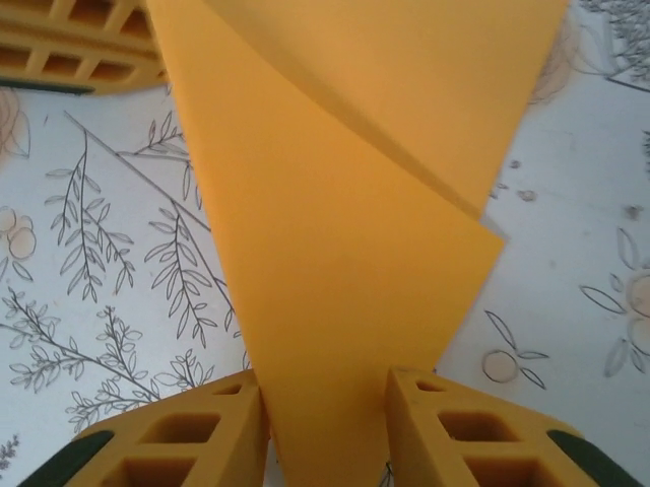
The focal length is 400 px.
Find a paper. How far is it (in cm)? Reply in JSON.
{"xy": [355, 269], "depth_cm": 9.2}
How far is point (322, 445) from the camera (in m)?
0.09
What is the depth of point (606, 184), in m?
0.10
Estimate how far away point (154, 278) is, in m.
0.12
